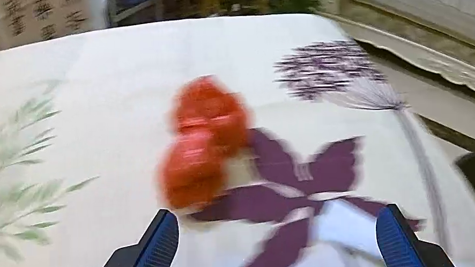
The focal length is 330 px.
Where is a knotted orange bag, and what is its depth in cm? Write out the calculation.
Position in the image: (211, 119)
Edges: (192, 206), (219, 87)
Size in pixels = sqrt((219 - 192)^2 + (206 - 87)^2) = 122 px
Physical size ≈ 7.5 cm
Depth = focal length * physical size / size in pixels = 330 * 7.5 / 122 = 20.3 cm
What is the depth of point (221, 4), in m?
1.297
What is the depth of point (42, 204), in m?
0.172
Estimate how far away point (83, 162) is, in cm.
20.3
